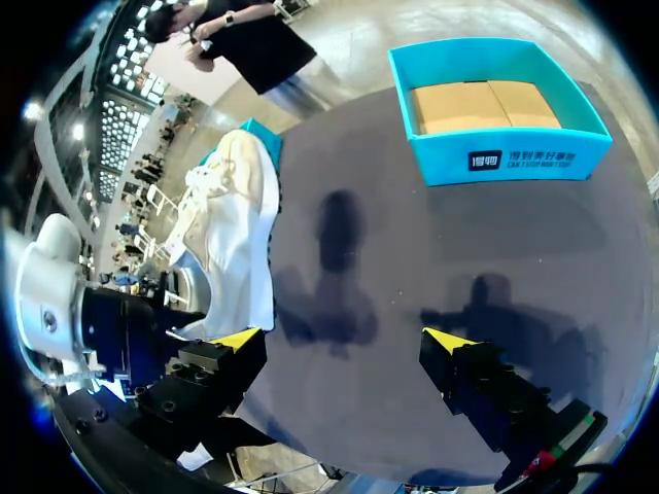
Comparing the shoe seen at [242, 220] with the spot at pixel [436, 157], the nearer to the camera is the shoe seen at [242, 220].
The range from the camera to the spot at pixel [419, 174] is 15 inches.
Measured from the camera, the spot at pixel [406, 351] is 13 inches away.
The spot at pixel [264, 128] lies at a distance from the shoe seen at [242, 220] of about 19 inches.
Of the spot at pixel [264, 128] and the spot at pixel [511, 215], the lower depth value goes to the spot at pixel [511, 215].
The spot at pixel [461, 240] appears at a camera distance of 13 inches.
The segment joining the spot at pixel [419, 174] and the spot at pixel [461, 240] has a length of 6 inches.
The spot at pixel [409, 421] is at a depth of 12 inches.
